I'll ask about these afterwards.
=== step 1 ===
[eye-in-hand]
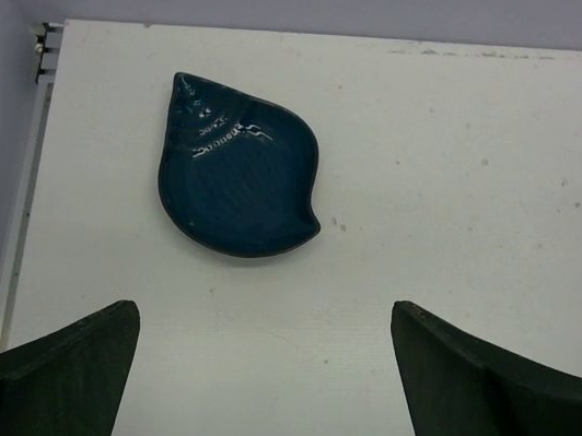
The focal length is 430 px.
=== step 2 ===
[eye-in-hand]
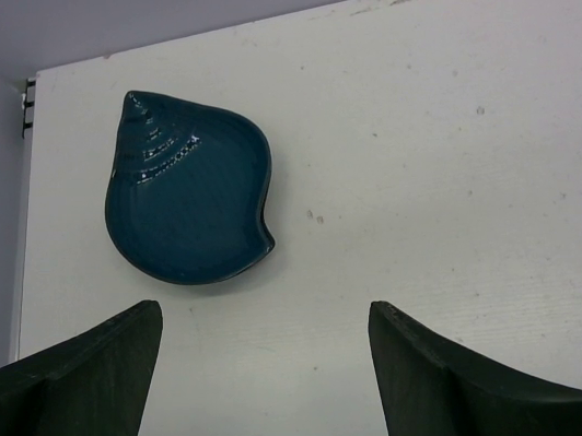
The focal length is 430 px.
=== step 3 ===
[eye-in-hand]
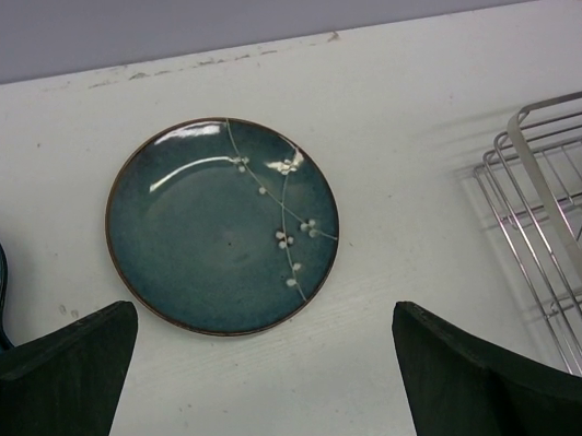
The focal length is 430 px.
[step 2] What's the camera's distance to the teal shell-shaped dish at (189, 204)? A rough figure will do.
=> 377 mm
